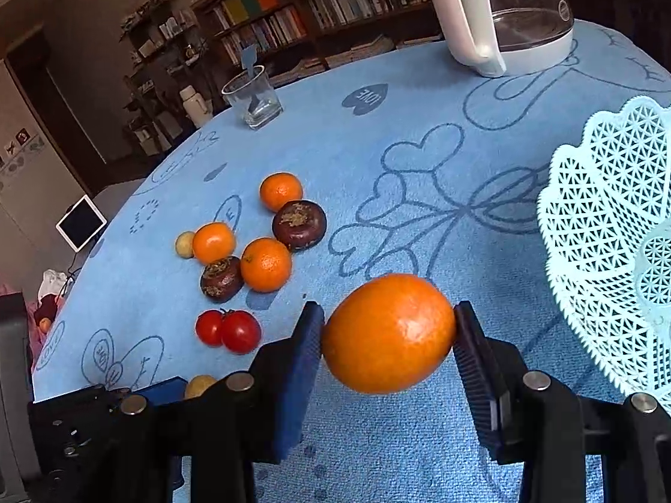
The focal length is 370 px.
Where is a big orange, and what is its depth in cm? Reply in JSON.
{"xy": [390, 334], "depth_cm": 10.3}
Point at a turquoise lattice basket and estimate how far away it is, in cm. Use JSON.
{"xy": [653, 225], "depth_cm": 18.3}
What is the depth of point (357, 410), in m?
0.177
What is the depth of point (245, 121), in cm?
55.2
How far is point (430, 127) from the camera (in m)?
0.337
